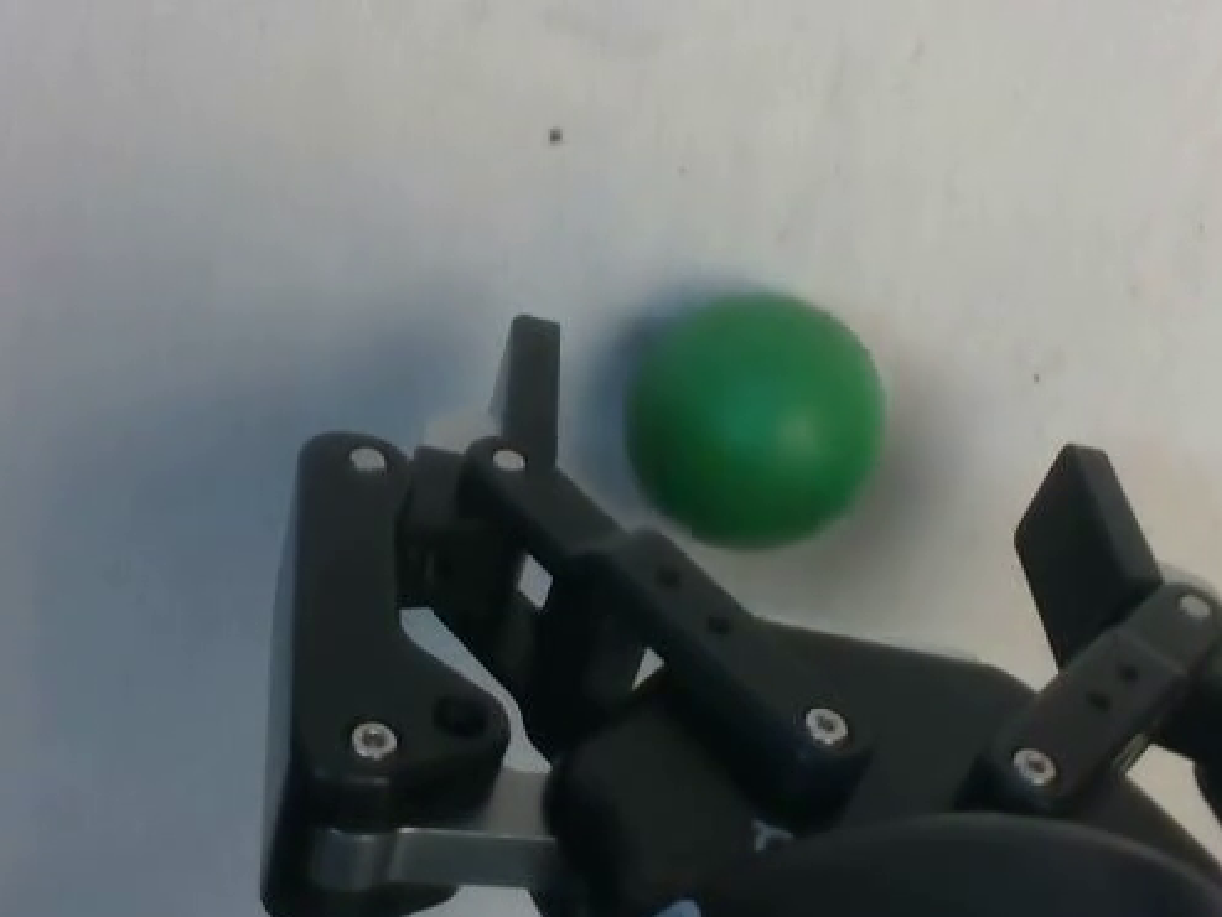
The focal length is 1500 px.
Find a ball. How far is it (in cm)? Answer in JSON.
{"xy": [754, 417], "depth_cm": 23.8}
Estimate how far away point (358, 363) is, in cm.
27.1
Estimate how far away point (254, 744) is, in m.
0.32
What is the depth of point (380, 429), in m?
0.28
